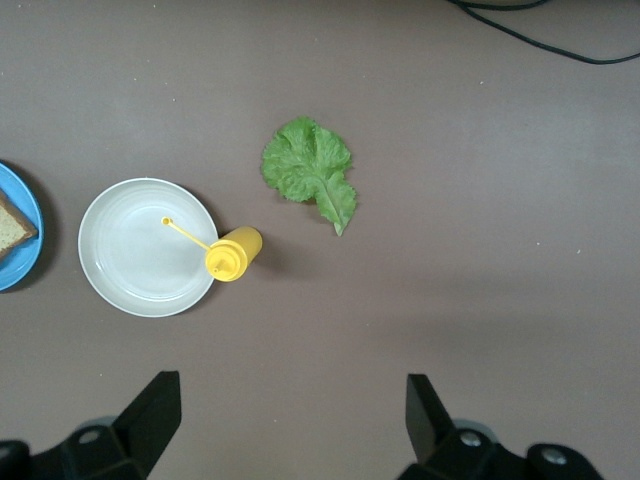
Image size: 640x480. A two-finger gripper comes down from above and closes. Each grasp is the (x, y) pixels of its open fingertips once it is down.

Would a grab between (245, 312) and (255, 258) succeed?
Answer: No

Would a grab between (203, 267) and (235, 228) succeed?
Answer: Yes

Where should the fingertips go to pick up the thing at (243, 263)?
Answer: [[209, 226], [256, 281]]

